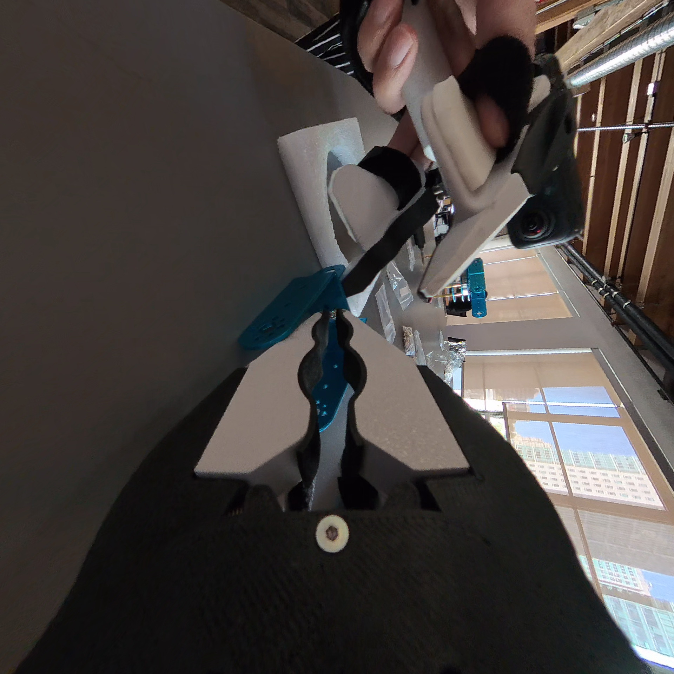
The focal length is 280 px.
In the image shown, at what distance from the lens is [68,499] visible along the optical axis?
0.07 metres

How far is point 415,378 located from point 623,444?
476.2 centimetres

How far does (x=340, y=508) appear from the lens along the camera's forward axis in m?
0.19

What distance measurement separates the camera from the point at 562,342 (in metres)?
4.72

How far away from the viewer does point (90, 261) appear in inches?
2.95

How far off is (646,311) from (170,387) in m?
5.59

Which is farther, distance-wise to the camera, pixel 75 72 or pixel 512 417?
pixel 512 417

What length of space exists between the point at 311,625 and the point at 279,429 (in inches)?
1.55

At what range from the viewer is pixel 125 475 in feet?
0.26

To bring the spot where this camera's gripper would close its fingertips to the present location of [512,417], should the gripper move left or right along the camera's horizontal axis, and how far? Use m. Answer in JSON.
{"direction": "right", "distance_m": 2.524}

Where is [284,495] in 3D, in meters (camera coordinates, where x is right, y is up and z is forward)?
(-0.014, -0.042, 0.075)

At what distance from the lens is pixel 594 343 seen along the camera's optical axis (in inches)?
175.25

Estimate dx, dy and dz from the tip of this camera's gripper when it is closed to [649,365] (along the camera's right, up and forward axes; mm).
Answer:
(4139, -388, 3594)

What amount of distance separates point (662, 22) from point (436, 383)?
15.944ft

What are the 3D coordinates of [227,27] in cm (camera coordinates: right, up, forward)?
(-4.8, 13.5, 12.3)

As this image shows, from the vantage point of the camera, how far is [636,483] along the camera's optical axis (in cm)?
295.7

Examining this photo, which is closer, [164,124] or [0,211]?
[0,211]

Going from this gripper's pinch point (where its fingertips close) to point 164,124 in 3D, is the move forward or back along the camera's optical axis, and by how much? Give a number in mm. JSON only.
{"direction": "back", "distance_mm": 58}

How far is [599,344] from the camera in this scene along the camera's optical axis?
4.38m

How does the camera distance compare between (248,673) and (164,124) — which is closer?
(248,673)

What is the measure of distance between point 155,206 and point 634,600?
4065mm

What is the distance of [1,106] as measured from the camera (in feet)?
0.20

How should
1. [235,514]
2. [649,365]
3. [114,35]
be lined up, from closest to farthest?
1. [235,514]
2. [114,35]
3. [649,365]

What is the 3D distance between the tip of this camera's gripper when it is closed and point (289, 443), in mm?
93

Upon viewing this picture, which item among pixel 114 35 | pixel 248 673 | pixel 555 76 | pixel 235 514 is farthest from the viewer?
pixel 555 76

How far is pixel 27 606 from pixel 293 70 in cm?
24.7

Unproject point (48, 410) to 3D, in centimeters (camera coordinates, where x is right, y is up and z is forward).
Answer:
(-6.7, -1.7, 6.6)
